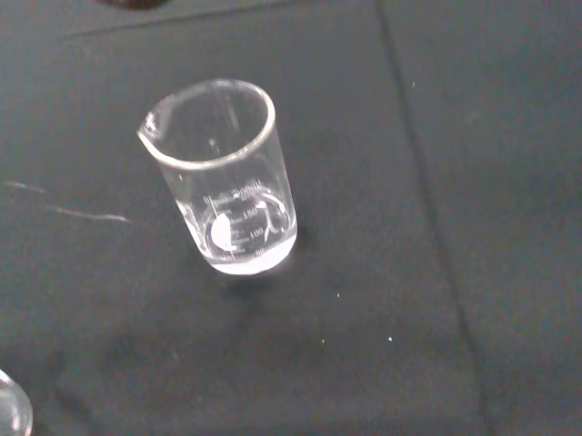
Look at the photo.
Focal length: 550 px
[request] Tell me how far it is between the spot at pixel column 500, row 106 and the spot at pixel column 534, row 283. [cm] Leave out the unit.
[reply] 15.4
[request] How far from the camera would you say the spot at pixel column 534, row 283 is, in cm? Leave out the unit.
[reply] 30.8
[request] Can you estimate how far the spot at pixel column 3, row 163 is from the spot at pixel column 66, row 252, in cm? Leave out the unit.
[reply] 12.9
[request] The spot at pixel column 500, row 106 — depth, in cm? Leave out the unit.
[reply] 40.6
